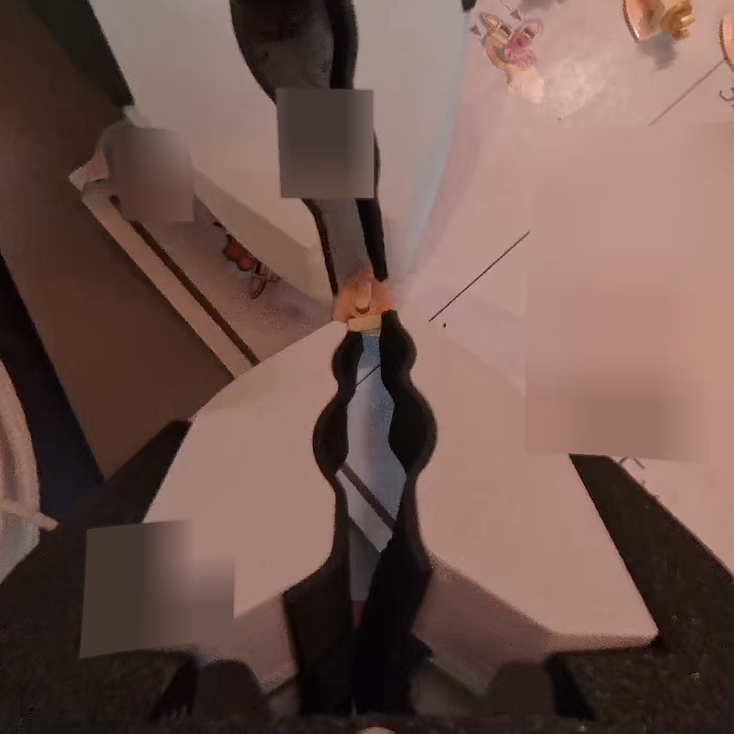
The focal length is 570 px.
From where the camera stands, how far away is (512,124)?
0.15 meters

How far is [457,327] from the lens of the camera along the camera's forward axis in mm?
148

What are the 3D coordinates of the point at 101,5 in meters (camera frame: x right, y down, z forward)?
(-0.043, -0.059, 0.094)

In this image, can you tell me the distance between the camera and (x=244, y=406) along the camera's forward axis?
0.320 ft

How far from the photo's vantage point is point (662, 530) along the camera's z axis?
0.07 m

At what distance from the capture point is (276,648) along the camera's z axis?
0.07 meters

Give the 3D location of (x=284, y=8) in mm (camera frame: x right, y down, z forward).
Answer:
(-23, -102, 165)

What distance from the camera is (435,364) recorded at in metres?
0.11

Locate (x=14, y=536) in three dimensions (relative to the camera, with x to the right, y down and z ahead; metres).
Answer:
(-0.109, 0.053, 0.181)

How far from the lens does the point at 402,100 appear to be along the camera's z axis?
0.11 meters

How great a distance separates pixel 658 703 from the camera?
56 mm

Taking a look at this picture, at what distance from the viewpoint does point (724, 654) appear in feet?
0.20
